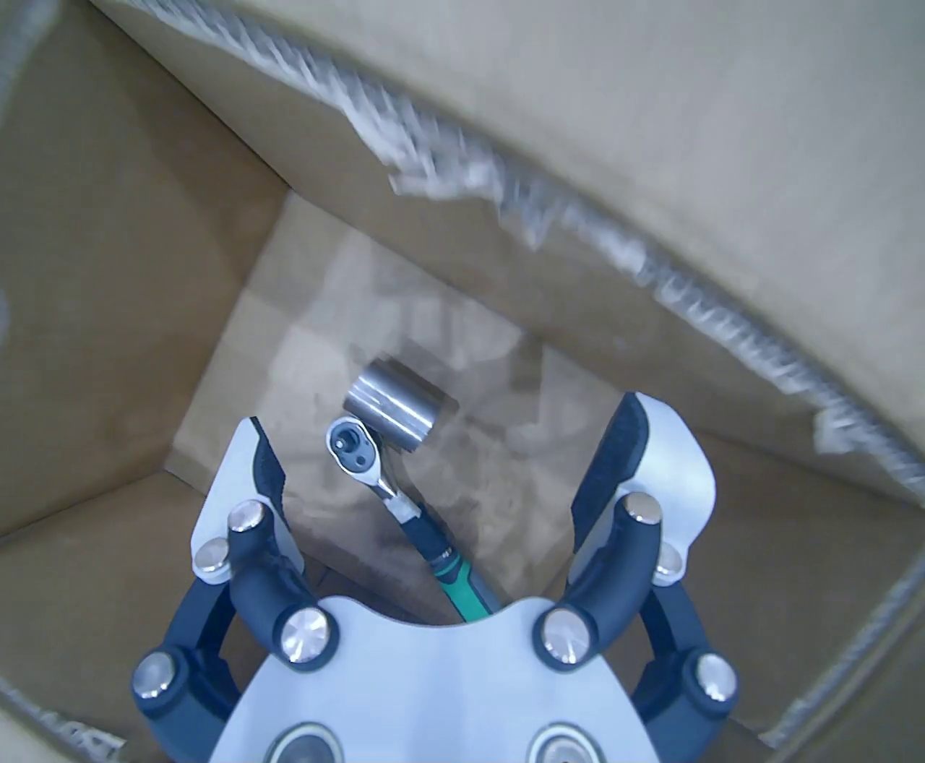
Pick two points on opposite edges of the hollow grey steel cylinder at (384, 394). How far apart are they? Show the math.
Real span ≈ 5.2 cm
Edge pixels: (359, 376), (431, 429)
Apparent span = √((431 - 359)² + (429 - 376)²) = 89 px
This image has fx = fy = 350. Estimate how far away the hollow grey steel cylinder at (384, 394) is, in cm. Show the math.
Depth = focal length × real span / apparent span = 350 × 5.2 / 89 = 20.4 cm
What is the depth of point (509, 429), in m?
0.233
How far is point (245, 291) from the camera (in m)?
0.223
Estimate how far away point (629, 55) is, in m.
0.057
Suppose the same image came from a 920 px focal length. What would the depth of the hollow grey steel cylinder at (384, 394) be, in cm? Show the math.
Depth = focal length × real span / apparent span = 920 × 5.2 / 89 = 53.8 cm
